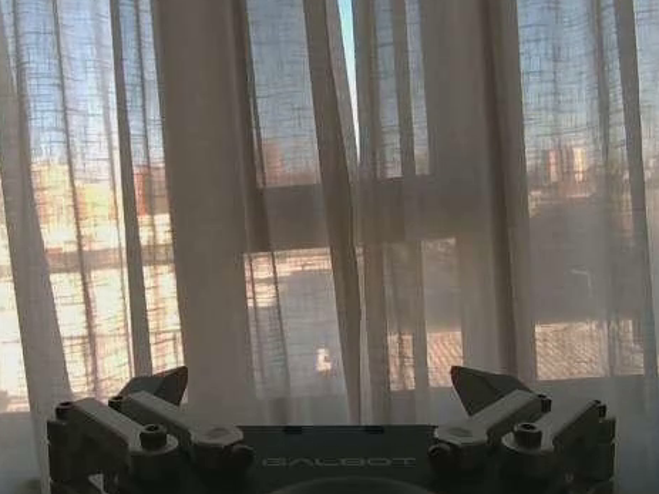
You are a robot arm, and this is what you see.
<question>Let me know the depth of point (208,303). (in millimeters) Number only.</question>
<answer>624</answer>
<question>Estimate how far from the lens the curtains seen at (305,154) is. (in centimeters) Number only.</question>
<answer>62.4</answer>
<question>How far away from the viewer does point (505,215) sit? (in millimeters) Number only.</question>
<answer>680</answer>
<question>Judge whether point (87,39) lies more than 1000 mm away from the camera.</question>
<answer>No</answer>
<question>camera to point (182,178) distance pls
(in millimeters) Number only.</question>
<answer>613</answer>
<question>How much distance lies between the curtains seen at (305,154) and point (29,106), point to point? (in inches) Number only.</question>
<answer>12.4</answer>
